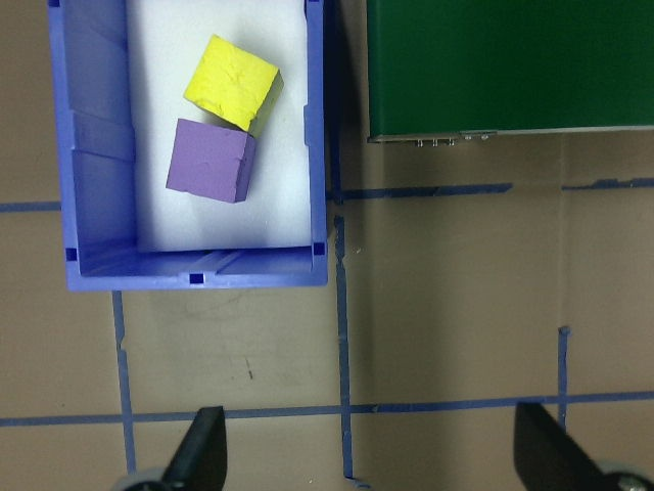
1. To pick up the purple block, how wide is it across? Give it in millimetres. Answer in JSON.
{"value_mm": 66}
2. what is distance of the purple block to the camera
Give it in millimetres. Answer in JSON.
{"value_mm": 398}
